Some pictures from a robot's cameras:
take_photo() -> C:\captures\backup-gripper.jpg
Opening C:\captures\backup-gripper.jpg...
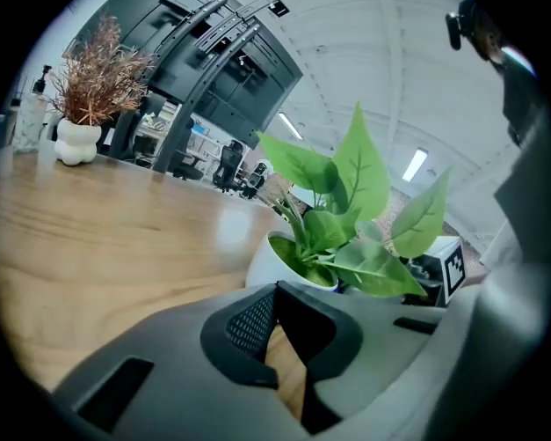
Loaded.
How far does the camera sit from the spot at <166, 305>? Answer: 8.9 cm
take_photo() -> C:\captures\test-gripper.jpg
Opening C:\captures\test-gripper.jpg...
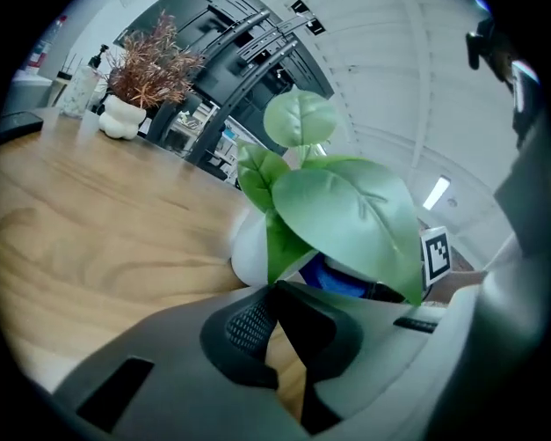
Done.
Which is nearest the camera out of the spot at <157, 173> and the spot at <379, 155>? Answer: the spot at <157, 173>
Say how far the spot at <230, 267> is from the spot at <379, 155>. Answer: 376.2 cm
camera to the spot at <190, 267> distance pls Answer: 11.9 cm
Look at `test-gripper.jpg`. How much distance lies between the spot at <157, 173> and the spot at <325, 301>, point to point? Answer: 31.6 cm
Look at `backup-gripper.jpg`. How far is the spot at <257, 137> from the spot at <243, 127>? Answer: 11.9 cm
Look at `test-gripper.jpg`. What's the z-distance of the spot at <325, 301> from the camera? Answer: 6.9 cm
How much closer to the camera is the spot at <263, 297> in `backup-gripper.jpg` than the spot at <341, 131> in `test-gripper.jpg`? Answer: 256.2 cm
